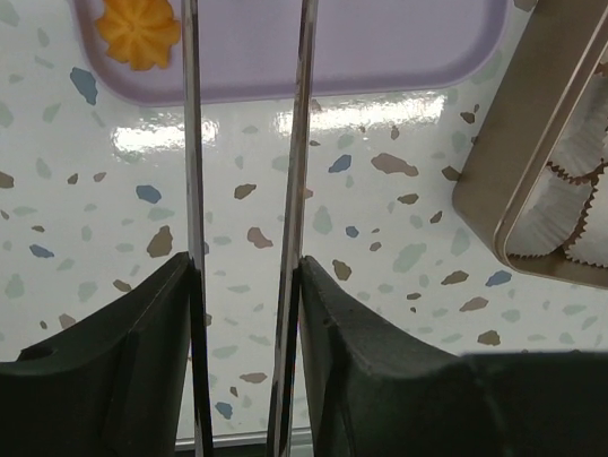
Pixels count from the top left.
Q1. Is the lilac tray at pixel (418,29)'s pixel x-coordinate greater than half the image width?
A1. Yes.

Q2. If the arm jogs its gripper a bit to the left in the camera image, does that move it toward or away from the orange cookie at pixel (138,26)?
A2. Toward.

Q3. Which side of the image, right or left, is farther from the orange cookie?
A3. Right.

